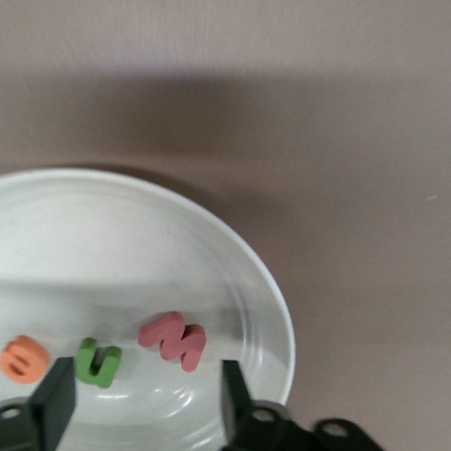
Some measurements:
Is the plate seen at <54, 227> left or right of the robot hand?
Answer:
left
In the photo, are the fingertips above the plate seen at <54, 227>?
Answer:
no
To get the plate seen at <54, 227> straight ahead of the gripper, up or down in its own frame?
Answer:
up
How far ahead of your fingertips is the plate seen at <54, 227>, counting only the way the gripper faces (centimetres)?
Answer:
1.7
